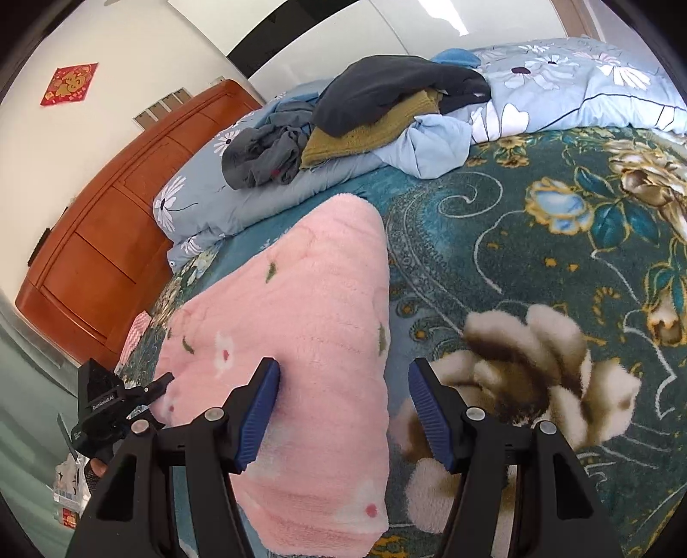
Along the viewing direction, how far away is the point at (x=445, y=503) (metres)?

0.108 metres

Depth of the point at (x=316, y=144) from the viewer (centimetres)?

39.8 centimetres

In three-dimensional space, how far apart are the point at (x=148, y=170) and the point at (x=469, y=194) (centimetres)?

127.7 centimetres

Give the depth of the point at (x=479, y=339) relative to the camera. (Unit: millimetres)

163 millimetres

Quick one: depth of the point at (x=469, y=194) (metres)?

0.254 metres

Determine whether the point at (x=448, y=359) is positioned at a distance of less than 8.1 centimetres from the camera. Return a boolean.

false

